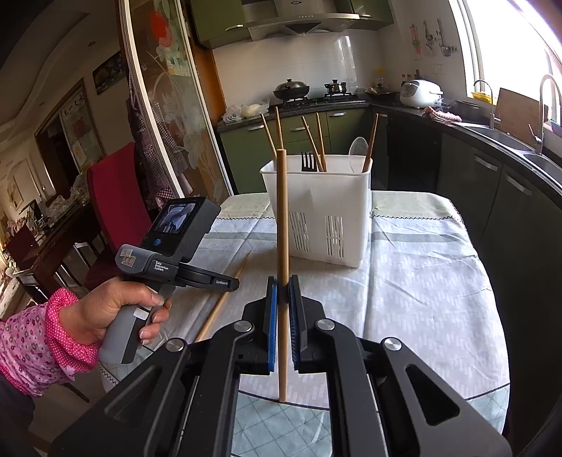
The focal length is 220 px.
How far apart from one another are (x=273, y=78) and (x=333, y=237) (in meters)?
2.110

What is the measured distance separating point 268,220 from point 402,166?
124.6 centimetres

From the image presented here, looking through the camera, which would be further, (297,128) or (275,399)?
(297,128)

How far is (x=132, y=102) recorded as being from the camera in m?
0.841

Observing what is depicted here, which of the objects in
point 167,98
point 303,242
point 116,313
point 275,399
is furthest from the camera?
point 167,98

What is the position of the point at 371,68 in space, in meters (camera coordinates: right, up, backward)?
(0.970, 1.722, -1.631)

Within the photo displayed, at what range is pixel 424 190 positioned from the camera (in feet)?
3.525

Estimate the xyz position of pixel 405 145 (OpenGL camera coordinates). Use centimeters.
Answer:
(81.0, 55.8, -113.5)

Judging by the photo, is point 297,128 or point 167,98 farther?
point 297,128

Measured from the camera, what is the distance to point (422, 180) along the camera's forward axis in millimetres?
1068

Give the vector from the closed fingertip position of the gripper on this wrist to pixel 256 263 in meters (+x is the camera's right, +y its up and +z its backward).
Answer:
(-0.042, -0.019, -0.249)

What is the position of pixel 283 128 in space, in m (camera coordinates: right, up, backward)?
(0.037, 0.824, -1.593)

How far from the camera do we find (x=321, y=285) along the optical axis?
31.0cm

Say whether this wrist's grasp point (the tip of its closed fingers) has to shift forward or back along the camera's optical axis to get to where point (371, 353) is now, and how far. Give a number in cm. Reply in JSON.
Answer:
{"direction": "back", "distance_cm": 6.7}

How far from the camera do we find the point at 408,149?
1.124 metres

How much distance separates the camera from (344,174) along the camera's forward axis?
0.230 metres

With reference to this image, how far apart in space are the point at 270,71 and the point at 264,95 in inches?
10.55

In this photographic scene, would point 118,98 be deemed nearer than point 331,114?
No

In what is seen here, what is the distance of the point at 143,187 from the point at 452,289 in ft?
5.457

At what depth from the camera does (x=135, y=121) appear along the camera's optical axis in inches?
34.96

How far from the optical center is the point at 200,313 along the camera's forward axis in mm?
312

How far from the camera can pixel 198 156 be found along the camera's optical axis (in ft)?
4.060

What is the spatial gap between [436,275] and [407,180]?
1.248m

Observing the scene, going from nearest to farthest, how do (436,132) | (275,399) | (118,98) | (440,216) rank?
(275,399)
(440,216)
(436,132)
(118,98)

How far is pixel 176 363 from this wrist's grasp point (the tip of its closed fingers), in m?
0.084

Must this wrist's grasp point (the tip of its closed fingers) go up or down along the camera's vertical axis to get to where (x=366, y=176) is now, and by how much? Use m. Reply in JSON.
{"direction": "up", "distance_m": 0.099}

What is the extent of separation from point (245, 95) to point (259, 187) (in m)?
0.986
